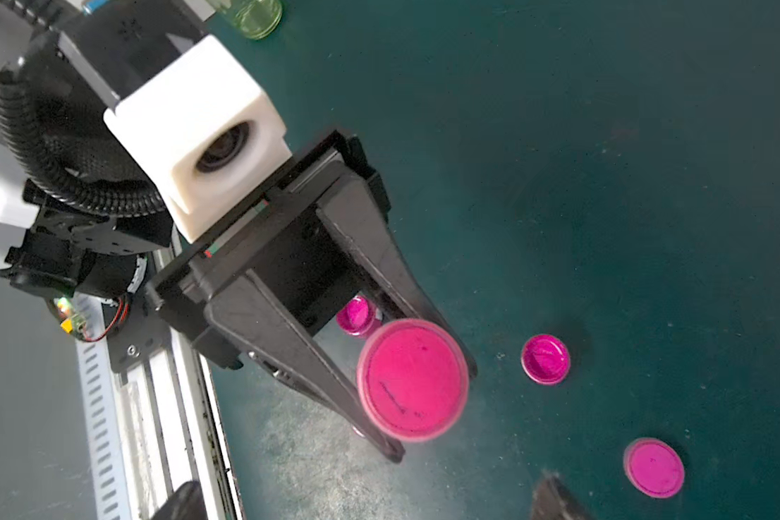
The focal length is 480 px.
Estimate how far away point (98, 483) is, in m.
0.468
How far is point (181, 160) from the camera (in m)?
0.115
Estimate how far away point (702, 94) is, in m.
0.383
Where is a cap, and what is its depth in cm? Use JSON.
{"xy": [545, 358], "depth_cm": 35.2}
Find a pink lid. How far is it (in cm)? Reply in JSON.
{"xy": [413, 369], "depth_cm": 13.8}
